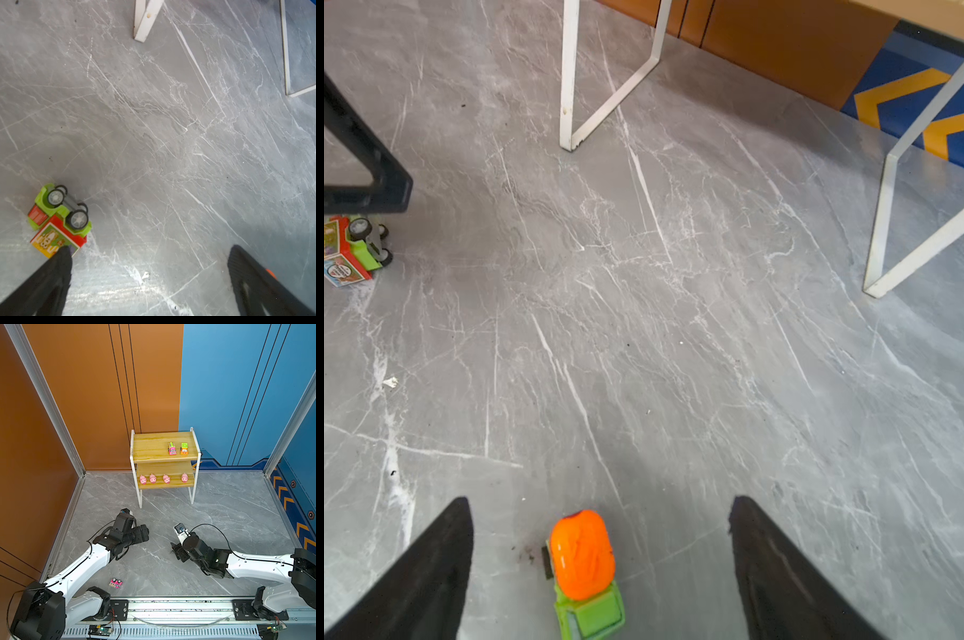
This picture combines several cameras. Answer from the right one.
Image-frame vertical shift to point the fingers at the orange-and-green mixer vehicle at (582, 566)	down
offset from gripper axis to the green-and-red vehicle at (347, 252)	left 0.153 metres, then up 0.017 metres
hand lateral shift for the orange-and-green mixer vehicle at (582, 566)	left 0.006 metres
